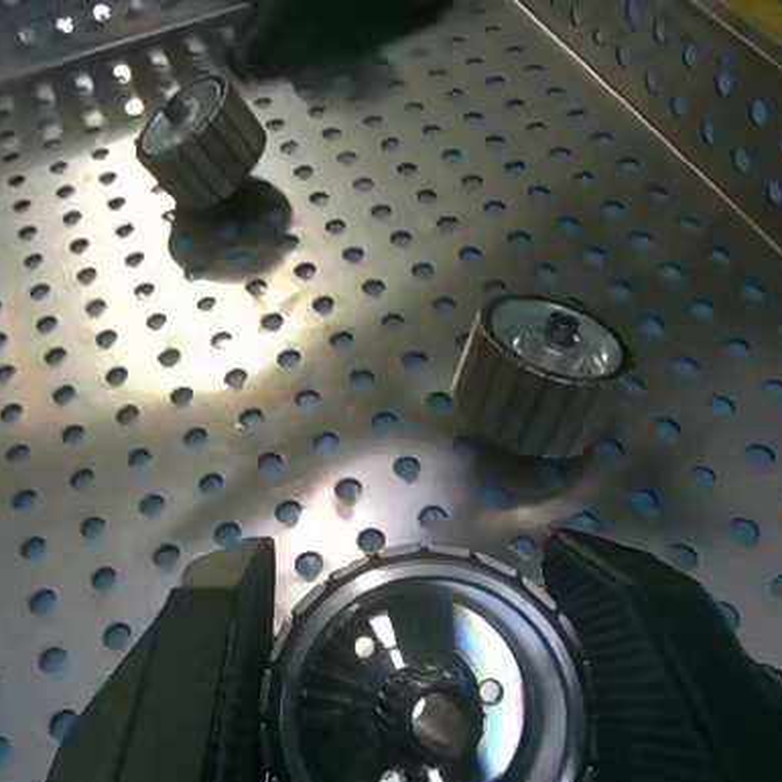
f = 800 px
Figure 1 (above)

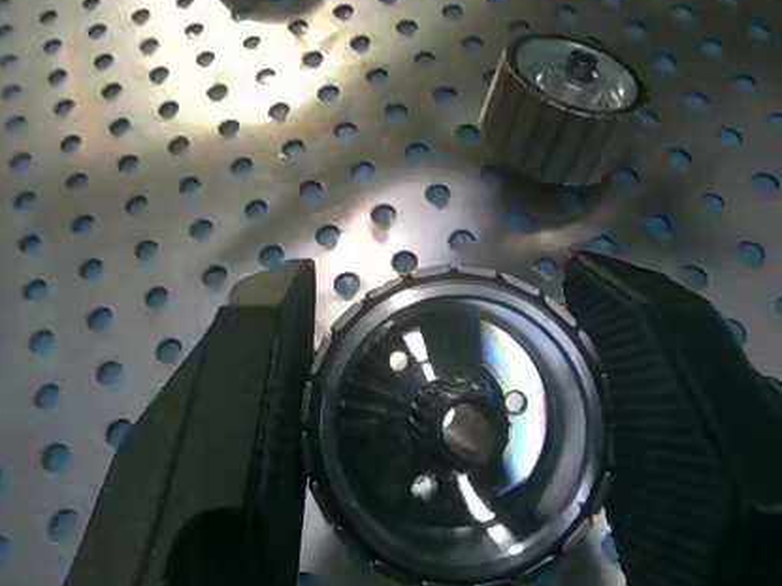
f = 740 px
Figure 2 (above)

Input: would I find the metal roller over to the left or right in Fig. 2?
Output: Right
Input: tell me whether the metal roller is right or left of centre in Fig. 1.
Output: Right
